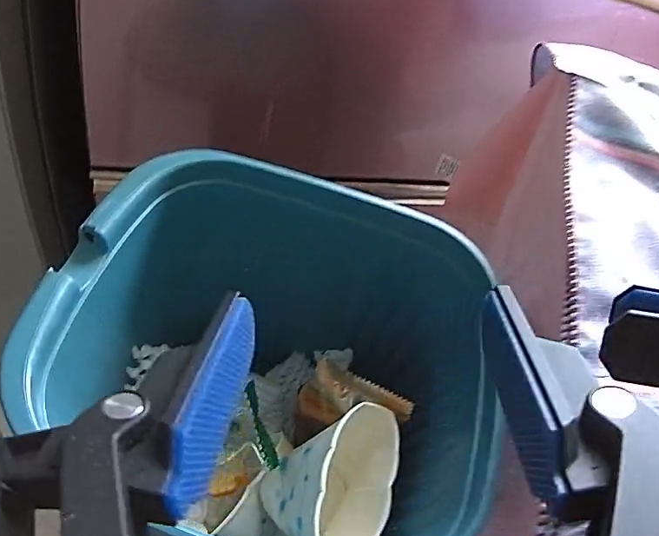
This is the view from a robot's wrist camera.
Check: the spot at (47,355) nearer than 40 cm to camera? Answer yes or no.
Yes.
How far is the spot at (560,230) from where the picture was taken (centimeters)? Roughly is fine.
23 cm.
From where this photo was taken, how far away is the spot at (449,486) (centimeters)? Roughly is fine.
22 cm.
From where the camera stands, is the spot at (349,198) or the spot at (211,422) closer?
The spot at (211,422).
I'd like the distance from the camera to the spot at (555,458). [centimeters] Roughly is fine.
8 cm.
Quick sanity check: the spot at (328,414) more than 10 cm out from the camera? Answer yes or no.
Yes.
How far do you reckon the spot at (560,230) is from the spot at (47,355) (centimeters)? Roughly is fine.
23 cm.
